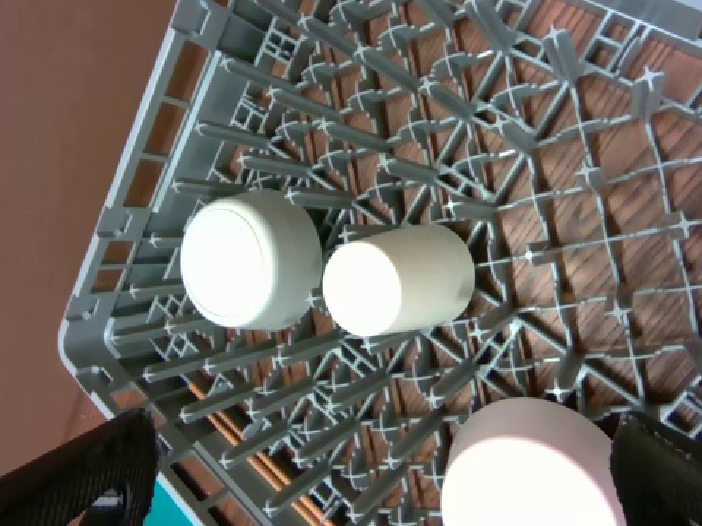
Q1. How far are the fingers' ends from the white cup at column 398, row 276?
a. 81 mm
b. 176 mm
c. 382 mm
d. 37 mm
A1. b

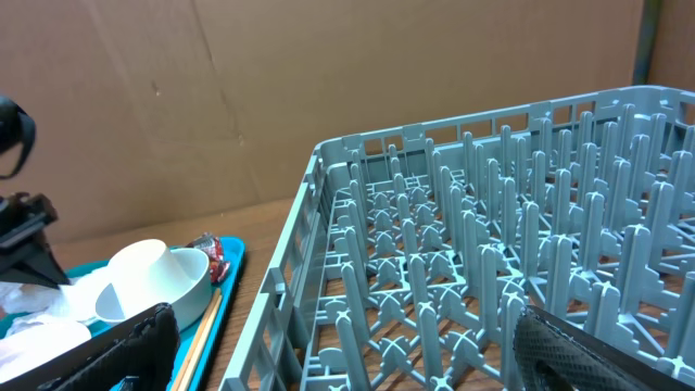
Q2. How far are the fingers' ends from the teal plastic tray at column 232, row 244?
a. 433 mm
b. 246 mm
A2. a

